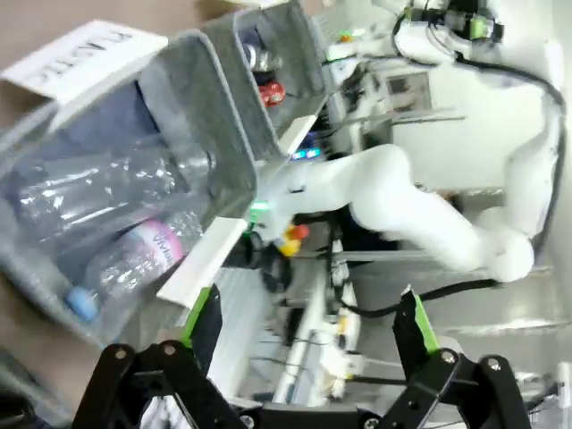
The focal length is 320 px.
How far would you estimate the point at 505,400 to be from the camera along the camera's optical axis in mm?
68

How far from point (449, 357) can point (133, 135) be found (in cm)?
35.5

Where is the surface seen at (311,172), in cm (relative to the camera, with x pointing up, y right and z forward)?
(12.6, 4.1, 68.5)

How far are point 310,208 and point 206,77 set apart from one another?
0.42m

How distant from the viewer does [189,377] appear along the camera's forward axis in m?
0.08

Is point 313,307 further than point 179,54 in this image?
Yes

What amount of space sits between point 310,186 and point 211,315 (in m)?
0.58

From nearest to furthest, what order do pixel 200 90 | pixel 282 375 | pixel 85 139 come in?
pixel 85 139
pixel 200 90
pixel 282 375

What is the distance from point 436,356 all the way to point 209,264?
26.7 centimetres

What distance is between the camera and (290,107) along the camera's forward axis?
2.048 ft

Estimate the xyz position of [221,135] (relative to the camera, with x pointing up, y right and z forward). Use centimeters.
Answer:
(11.6, -8.6, 37.3)

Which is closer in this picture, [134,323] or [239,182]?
[134,323]

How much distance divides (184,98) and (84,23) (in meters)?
0.16

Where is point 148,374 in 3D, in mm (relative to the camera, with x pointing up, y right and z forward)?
(-43, -43, 84)

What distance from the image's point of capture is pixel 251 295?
86.9 centimetres

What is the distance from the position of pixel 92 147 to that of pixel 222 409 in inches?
11.61

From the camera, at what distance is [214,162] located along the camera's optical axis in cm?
39.9

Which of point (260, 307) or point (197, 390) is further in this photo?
point (260, 307)

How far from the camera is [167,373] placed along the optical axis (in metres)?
0.08

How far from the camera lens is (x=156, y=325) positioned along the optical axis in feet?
0.90

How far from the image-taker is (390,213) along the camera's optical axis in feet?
1.93

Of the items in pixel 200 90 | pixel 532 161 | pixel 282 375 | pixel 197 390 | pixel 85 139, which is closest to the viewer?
pixel 197 390

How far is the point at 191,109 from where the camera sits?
357 millimetres
